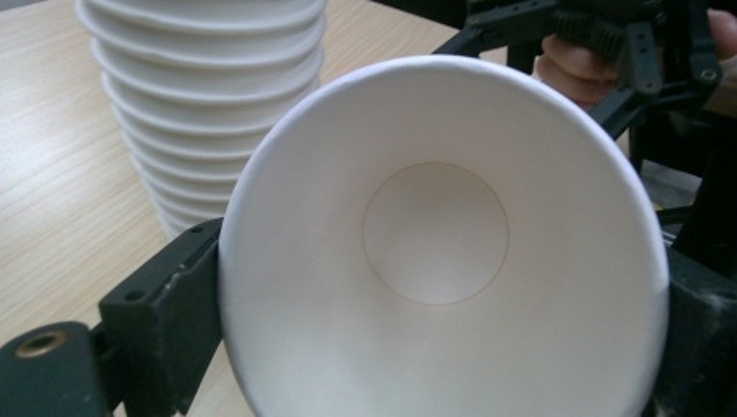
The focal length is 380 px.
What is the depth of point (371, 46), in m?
0.431
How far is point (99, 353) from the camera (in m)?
0.055
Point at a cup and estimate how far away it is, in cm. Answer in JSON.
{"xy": [444, 252], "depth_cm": 9.6}
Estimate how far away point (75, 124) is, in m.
0.274
